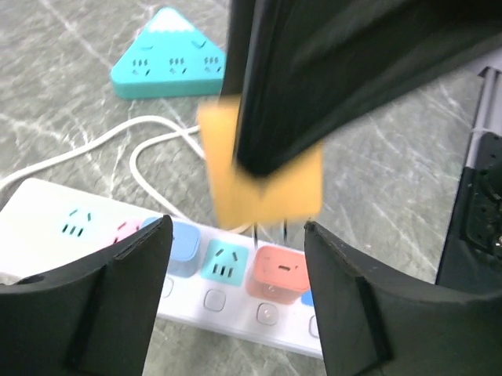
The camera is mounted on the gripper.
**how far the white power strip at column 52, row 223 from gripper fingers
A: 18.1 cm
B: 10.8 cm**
A

